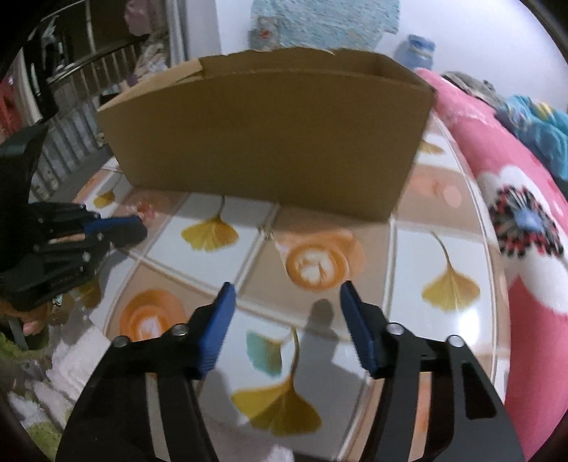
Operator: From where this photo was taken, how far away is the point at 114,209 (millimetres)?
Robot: It's about 199mm away.
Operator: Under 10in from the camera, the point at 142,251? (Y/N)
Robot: Y
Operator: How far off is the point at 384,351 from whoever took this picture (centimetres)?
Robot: 6.5cm or so.
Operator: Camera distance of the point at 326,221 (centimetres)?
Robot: It's roughly 17.1cm from the lens.
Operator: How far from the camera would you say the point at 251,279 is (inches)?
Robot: About 5.7in from the camera.
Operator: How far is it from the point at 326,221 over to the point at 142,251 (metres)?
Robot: Around 0.161m, point to point.
